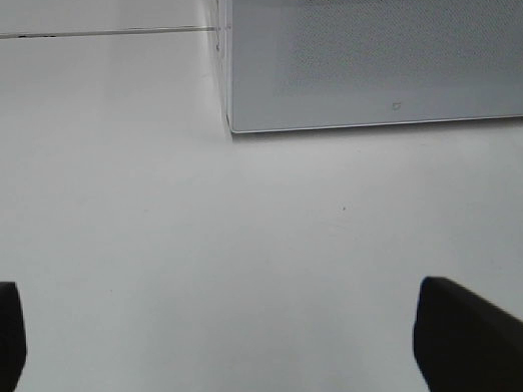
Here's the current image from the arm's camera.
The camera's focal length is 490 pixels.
Is the white microwave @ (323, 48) less than 11 inches away from the gripper tips or not? True or false?
Answer: false
